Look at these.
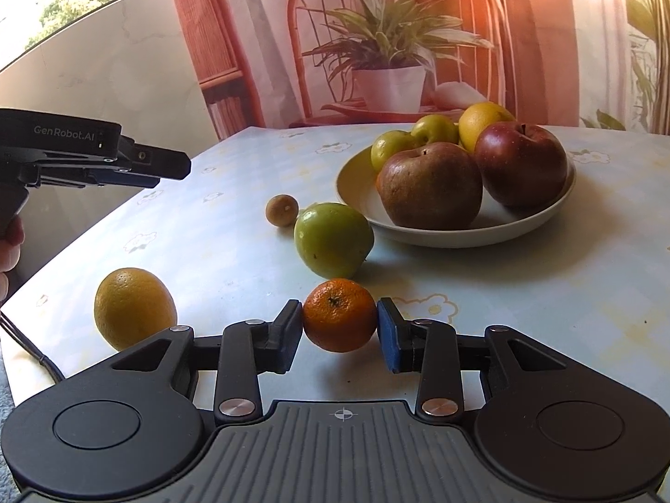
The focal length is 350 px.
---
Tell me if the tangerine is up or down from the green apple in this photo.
down
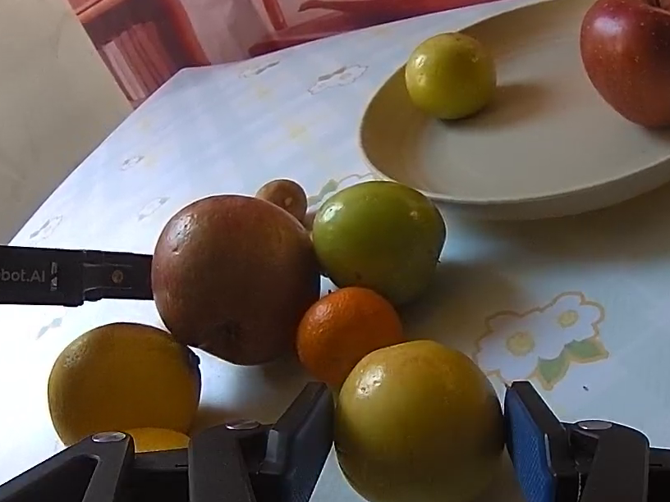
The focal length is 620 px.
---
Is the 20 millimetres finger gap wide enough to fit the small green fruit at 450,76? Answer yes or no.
no
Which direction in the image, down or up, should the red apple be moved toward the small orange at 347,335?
down
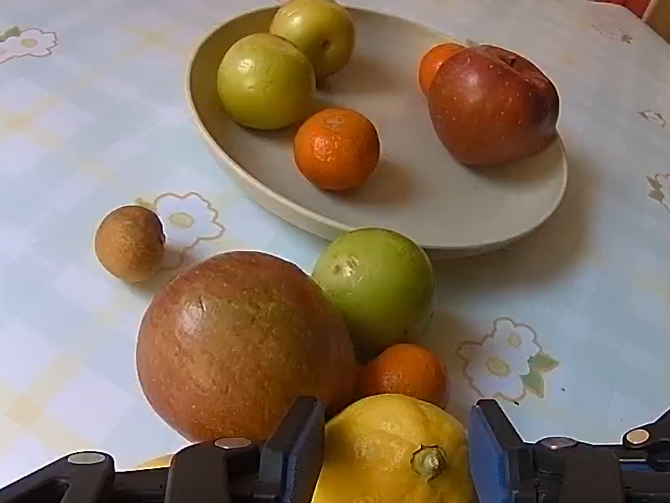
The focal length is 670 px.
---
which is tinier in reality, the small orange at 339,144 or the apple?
the small orange
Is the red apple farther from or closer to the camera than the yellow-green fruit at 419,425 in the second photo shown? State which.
farther
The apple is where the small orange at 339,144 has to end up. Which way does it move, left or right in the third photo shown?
right
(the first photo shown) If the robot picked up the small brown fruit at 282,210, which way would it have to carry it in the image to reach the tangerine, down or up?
down
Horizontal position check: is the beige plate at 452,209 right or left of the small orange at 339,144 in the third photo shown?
right
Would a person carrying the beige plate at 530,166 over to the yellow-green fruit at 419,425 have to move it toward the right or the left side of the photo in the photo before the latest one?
left
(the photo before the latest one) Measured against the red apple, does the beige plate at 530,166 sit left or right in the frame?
left
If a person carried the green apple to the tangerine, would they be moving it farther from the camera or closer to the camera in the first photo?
closer
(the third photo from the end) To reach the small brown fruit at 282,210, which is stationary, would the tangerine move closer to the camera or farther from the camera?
farther
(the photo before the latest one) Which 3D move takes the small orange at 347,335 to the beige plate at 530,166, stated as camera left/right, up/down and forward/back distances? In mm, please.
72 millimetres to the right, 64 millimetres up, 72 millimetres forward
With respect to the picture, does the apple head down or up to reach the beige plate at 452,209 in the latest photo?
down
